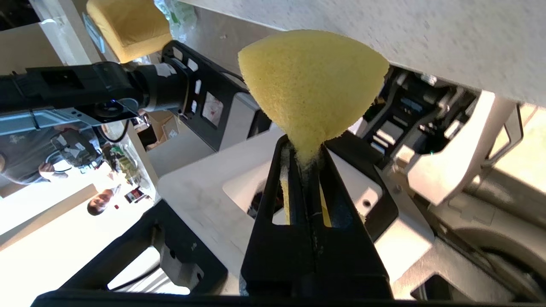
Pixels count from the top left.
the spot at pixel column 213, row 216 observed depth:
0.25 m.
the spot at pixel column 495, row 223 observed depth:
1.03 m.
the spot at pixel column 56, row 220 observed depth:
3.33 m.
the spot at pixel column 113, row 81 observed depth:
0.42 m.
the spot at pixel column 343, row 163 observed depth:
0.40 m.
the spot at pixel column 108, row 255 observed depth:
0.23 m.
